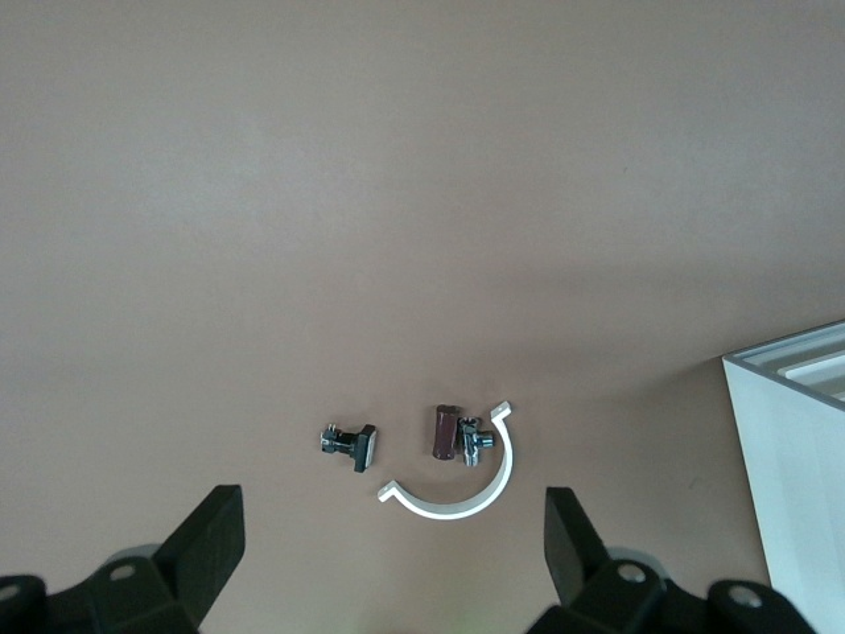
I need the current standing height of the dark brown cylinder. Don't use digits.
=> one inch
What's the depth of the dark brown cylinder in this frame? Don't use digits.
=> twenty-four inches
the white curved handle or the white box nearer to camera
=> the white box
